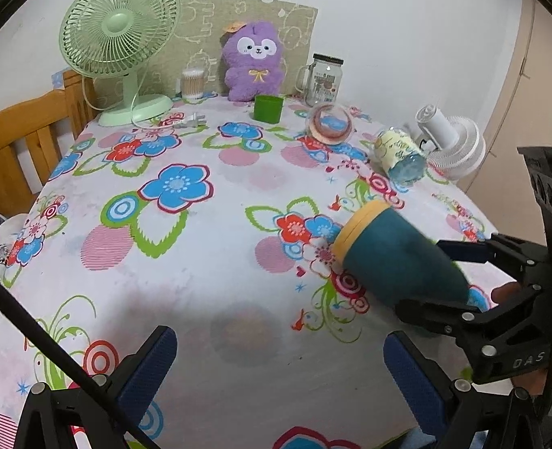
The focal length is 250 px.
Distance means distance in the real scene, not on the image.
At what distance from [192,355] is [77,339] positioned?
9.3 centimetres

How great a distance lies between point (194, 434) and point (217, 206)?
7.89 inches

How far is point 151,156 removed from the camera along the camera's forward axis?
310 millimetres

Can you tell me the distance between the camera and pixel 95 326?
0.135 metres

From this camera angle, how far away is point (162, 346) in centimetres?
9.0

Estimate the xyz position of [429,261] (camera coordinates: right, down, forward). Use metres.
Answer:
(0.109, 0.024, 0.152)

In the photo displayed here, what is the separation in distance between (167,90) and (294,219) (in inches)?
21.42

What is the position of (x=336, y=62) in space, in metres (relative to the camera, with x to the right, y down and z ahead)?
(0.138, -0.387, 0.485)

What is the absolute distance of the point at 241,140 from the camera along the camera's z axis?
0.366m

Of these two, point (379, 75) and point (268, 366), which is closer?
point (268, 366)

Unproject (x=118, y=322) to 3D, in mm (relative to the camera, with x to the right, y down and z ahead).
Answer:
(-114, 66, 142)

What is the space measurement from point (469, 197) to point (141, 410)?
1555 millimetres

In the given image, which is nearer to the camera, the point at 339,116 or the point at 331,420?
the point at 331,420

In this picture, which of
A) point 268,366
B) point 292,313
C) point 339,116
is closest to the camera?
point 268,366

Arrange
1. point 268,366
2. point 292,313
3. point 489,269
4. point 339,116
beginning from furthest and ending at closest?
point 339,116, point 489,269, point 292,313, point 268,366

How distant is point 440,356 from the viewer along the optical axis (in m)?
0.150

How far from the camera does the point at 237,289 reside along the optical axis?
0.588 ft

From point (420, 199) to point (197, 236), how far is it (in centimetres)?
30.8

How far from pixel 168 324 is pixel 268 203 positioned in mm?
156

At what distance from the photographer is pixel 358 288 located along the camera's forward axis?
19.3 cm

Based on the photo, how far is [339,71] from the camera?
19.93 inches

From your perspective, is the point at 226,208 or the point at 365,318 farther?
the point at 226,208

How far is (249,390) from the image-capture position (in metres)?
0.125
